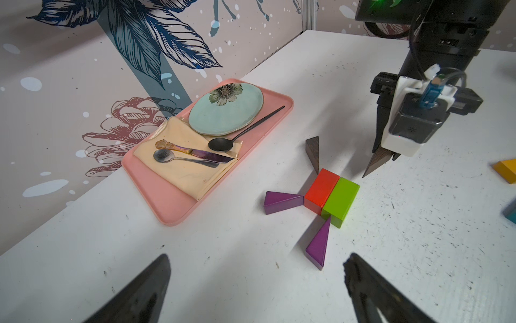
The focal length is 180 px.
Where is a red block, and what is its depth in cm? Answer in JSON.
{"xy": [326, 179], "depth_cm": 28.3}
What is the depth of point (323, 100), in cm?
44.4
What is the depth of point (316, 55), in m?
0.583
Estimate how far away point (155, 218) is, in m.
0.338
